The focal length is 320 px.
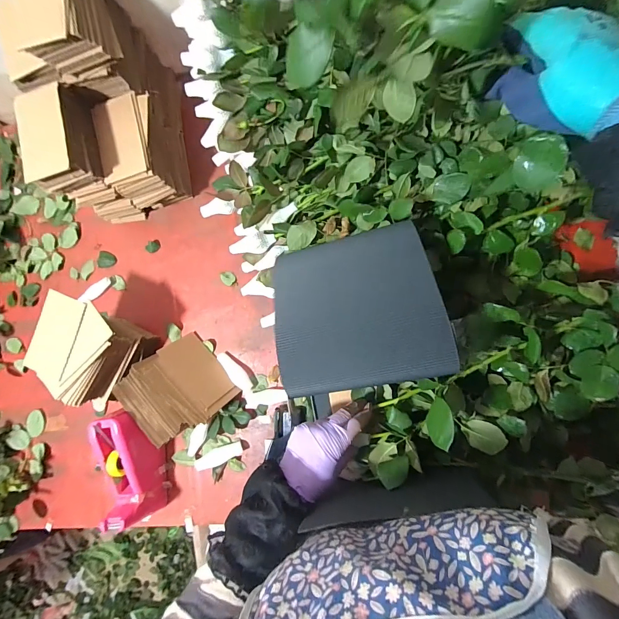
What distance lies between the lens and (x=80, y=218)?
699 mm

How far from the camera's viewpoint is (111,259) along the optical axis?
2.251ft

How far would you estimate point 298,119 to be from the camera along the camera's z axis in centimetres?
53.8

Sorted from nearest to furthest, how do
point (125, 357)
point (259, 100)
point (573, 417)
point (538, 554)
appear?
point (538, 554)
point (573, 417)
point (259, 100)
point (125, 357)

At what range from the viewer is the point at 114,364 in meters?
0.567

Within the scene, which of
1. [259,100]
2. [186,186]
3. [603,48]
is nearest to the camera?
[603,48]

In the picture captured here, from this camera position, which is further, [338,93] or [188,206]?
[188,206]

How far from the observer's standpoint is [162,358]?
0.581 meters

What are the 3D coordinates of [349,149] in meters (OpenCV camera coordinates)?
(0.060, -0.237, 0.475)

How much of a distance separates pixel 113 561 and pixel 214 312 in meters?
1.518

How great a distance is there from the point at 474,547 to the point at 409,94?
0.408 m

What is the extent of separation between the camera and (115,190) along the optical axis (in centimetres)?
56.4

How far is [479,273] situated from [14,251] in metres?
0.969

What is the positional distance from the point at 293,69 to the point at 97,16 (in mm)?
403

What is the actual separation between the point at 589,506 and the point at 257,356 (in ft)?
1.821

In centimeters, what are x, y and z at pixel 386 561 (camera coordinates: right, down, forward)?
(6.2, 20.3, 25.7)

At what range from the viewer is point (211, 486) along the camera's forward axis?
609mm

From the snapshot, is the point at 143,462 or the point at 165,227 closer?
the point at 143,462

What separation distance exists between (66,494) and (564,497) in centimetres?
90.9

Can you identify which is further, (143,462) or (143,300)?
(143,300)

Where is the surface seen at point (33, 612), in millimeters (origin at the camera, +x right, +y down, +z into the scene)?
(-1235, 1356, 1449)

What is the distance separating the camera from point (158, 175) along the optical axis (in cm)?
55.5

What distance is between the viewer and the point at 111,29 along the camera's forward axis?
0.490 m
